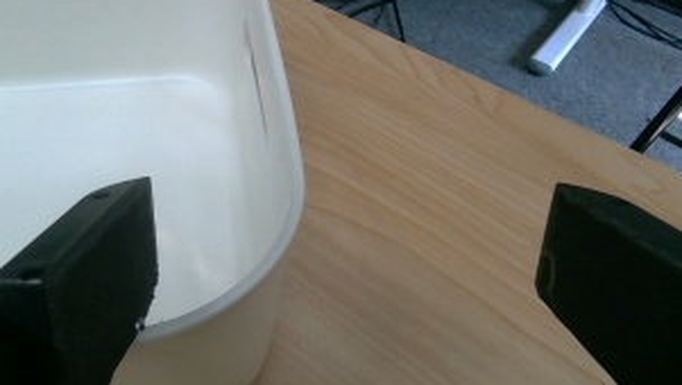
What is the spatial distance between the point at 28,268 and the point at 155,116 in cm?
20.1

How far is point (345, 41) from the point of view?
0.31 m

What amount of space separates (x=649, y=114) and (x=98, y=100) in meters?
1.42

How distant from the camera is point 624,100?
1347 millimetres

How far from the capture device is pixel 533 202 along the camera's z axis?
245 millimetres

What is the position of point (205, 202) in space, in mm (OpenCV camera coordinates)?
(-62, 5, 218)

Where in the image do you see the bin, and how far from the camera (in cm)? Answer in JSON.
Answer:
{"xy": [46, 53], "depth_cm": 24.1}

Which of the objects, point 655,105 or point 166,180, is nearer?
point 166,180

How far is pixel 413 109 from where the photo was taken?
0.909 ft

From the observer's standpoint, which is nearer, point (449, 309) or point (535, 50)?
point (449, 309)

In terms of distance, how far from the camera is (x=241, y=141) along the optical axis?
238 mm

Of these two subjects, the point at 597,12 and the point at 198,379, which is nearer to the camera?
the point at 198,379

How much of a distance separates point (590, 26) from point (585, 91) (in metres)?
0.35

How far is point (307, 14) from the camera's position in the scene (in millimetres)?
325

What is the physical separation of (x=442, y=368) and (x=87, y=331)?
14.5 centimetres

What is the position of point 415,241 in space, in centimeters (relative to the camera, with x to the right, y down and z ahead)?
(3.2, 2.1, 22.0)

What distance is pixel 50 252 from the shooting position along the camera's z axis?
6.5cm

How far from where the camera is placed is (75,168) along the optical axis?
0.721 feet
